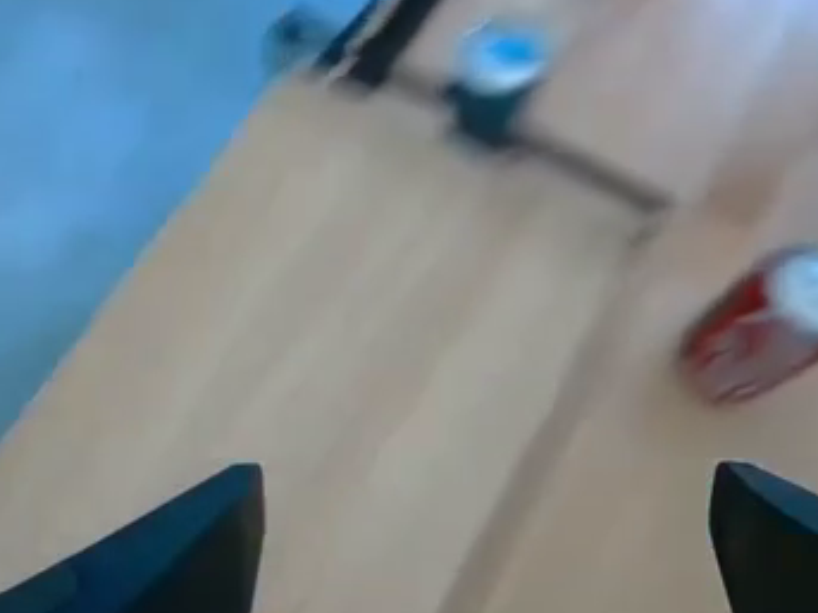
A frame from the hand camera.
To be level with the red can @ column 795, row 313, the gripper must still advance 28 cm.
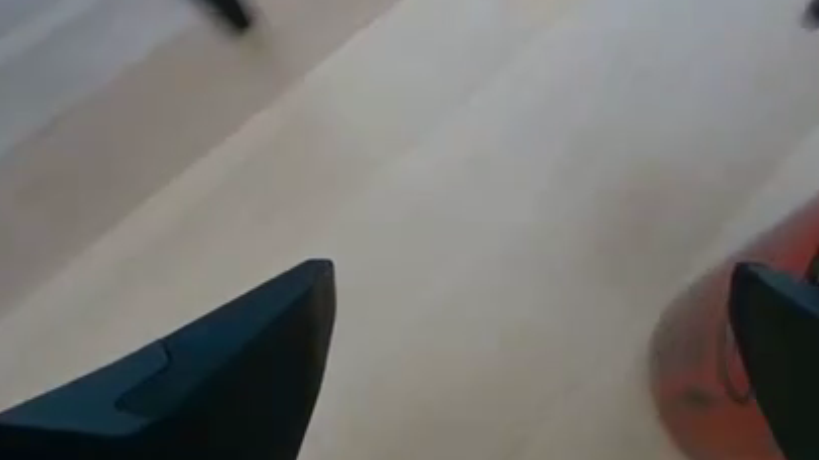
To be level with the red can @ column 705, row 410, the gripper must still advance 6 cm.
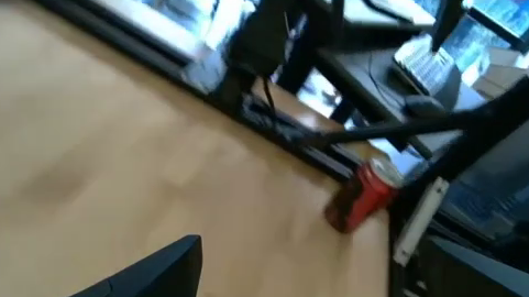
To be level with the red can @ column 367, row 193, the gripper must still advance 37 cm.
